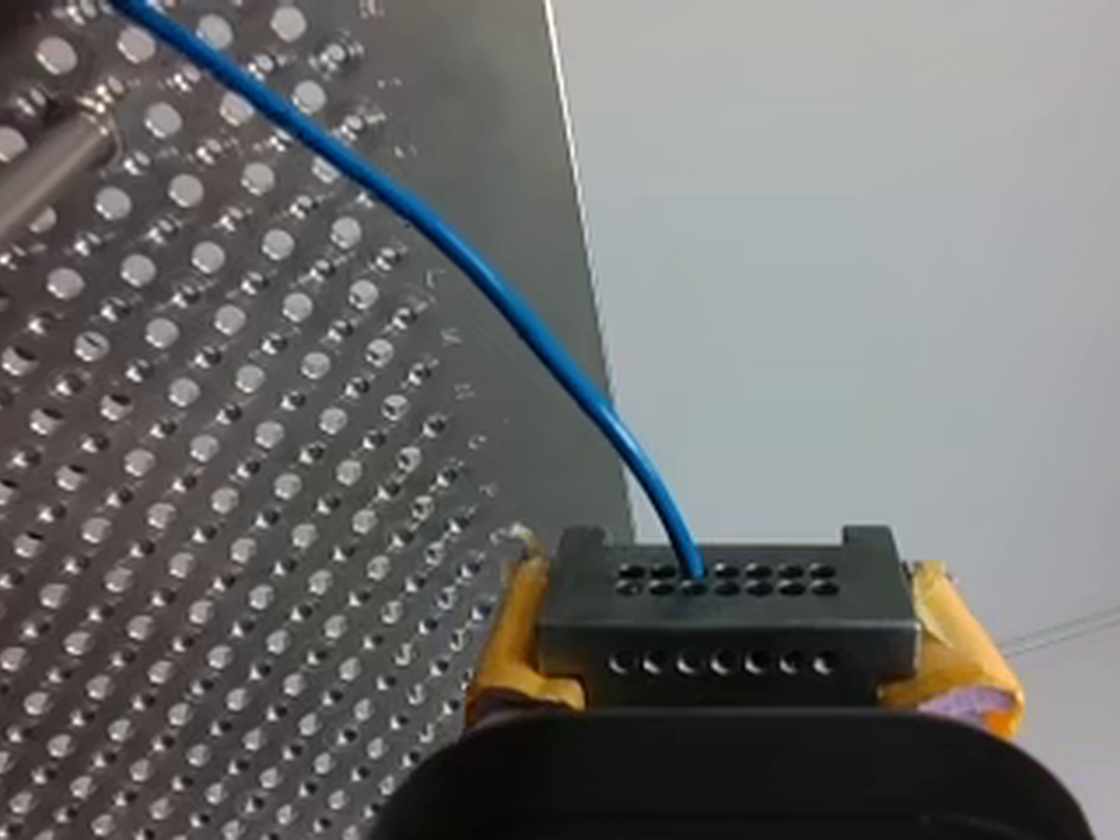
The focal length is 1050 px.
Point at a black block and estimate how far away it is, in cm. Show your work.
Pixel: (726, 614)
Edges: (540, 616), (915, 616)
Span in the image = 915 − 540 = 375 px
True span ≈ 4.0 cm
Depth = focal length × true span / span in the image = 1050 × 4.0 / 375 = 11.2 cm
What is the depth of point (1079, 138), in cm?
113.6
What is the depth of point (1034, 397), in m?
1.282
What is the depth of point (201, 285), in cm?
31.9
